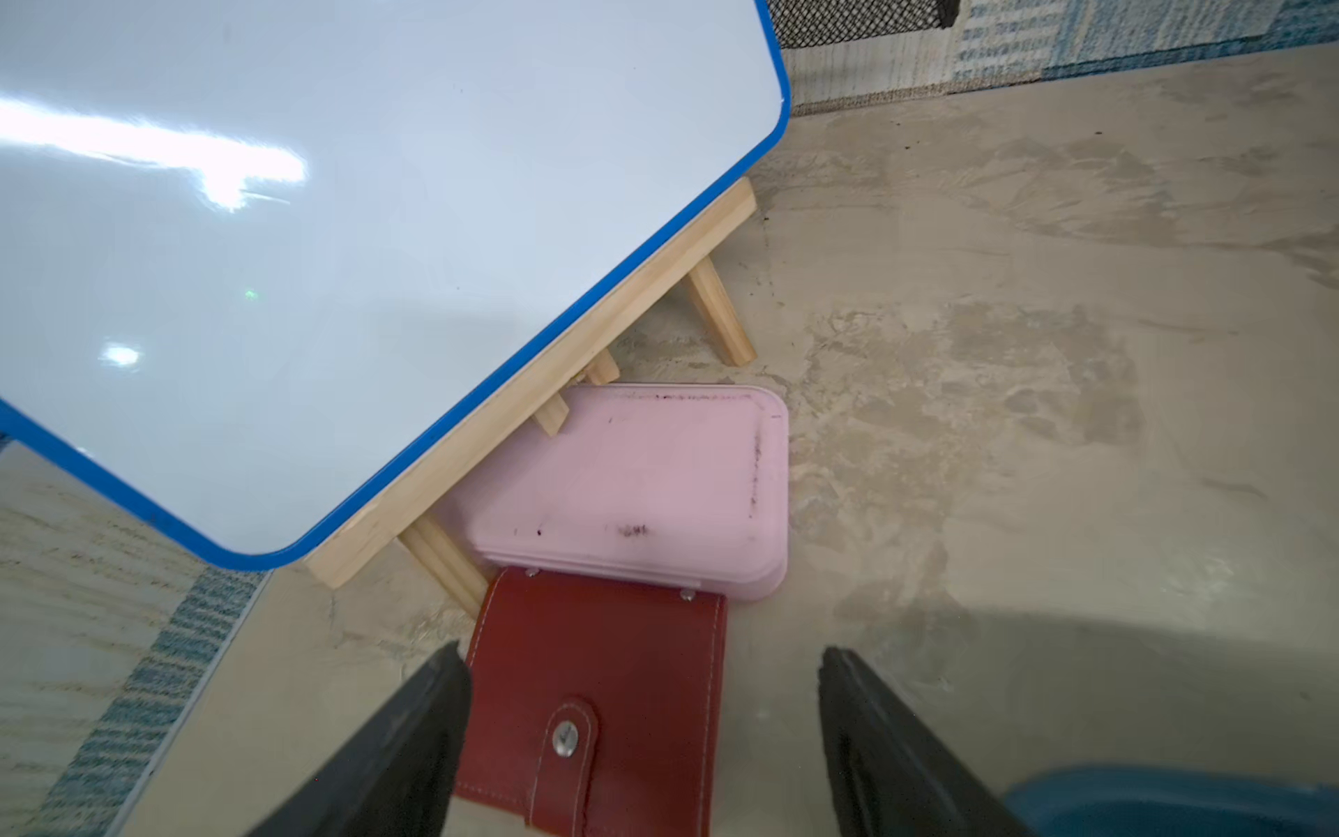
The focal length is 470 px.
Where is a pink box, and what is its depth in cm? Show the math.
Pixel: (653, 495)
Endpoints: (604, 576), (632, 384)
Size in pixels = √((632 − 604)² + (576 − 384)²) = 194 px
Actual size ≈ 9.1 cm
Depth = focal length × actual size / size in pixels = 470 × 9.1 / 194 = 22.0 cm
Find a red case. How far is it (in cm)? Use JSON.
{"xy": [602, 655], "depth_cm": 18.2}
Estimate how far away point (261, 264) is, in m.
0.141
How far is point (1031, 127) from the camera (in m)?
0.324
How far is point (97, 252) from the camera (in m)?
0.125
